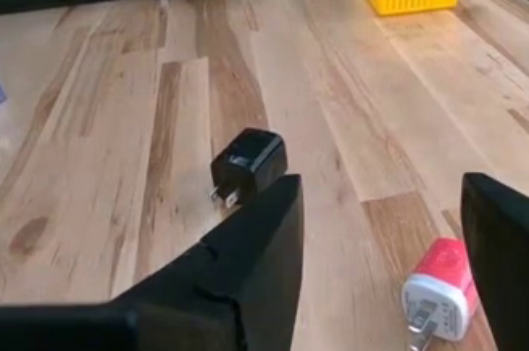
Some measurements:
Reading this image like a line of Arabic text, which would you reach first, the red-and-white plug @ column 437, row 295 or the black plug @ column 247, row 166?
1) the red-and-white plug
2) the black plug
1)

With respect to the black plug @ column 247, row 166, does a leftward slide of the gripper in the camera image move it toward it or away from it?
1) toward it
2) away from it
1)

Which image half, right or left, should the arm drop a lid in so it shares a side with the red-and-white plug @ column 437, row 295?
1) left
2) right
2)

